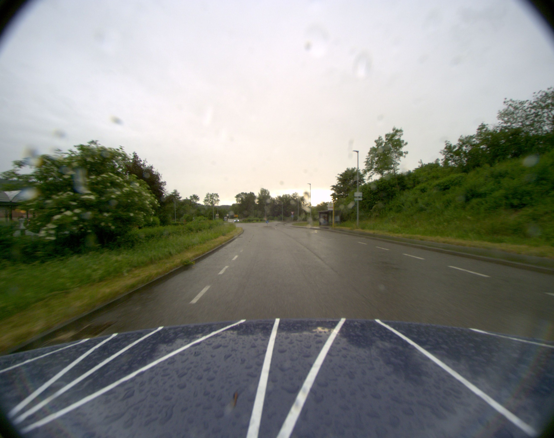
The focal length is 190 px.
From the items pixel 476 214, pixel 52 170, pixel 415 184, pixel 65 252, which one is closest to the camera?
pixel 52 170

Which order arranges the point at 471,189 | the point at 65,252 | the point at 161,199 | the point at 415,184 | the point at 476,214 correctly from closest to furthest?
1. the point at 65,252
2. the point at 476,214
3. the point at 471,189
4. the point at 161,199
5. the point at 415,184

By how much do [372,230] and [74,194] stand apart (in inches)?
758

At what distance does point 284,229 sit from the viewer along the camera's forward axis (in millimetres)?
28879

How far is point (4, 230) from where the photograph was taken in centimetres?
485

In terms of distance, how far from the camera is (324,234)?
714 inches

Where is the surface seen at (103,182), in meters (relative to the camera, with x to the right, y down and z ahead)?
(-5.72, -1.28, 6.36)

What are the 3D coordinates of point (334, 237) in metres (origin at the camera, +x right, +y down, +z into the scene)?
(4.38, 1.29, 15.16)

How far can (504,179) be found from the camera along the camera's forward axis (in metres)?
12.0

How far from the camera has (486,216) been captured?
10.2 metres

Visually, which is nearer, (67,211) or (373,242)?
(67,211)

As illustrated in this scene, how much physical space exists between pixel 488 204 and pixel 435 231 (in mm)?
2689

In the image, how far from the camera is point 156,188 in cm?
1712

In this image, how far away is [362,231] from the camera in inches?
706

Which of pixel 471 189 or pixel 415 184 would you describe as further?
pixel 415 184

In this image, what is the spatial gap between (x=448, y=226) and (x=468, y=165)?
14108 mm

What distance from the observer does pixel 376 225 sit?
1814cm

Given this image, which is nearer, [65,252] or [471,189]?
[65,252]

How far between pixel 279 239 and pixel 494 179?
47.8 feet

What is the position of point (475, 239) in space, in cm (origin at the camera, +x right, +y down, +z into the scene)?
(893, 83, 883)

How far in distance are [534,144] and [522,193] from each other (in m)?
10.8

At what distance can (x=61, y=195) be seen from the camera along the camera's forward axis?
22.7 ft

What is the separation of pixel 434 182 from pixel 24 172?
1074 inches
